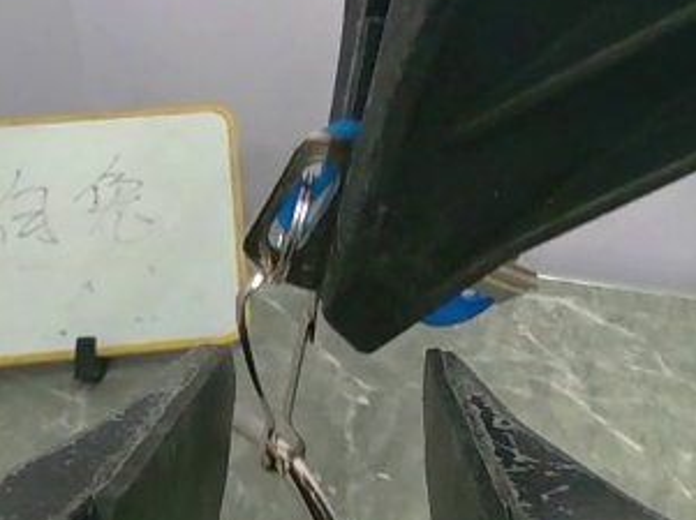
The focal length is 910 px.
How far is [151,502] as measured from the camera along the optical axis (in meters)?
0.093

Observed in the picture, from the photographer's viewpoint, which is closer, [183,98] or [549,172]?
[549,172]

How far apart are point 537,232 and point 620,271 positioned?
66.5cm

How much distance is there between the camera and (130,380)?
2.088 ft

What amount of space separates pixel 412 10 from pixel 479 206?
0.109 ft

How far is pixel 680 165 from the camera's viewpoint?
0.128 m

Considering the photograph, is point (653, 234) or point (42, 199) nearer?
point (42, 199)

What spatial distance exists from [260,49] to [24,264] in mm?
287

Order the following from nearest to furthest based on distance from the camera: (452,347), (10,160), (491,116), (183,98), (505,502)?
(505,502) < (491,116) < (452,347) < (10,160) < (183,98)

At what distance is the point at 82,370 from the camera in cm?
61.4

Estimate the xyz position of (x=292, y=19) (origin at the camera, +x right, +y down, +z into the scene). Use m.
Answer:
(-0.048, -0.207, 0.781)

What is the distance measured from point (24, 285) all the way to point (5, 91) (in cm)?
25.3

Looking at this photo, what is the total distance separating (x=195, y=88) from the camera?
2.795ft

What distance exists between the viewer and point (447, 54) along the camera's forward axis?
0.375 ft

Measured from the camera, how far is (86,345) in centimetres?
62.0

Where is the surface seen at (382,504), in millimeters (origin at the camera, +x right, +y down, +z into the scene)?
(20, 139, 515)

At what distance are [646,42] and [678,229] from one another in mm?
658

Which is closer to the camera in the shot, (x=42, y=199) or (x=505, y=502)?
(x=505, y=502)

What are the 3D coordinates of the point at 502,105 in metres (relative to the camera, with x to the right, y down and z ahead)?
(0.021, -0.021, 0.122)

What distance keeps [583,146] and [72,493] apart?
0.085 metres

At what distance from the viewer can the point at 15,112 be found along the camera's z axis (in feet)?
2.734

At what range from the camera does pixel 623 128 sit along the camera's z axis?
0.430ft

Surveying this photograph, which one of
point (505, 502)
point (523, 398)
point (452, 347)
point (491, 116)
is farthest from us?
point (452, 347)
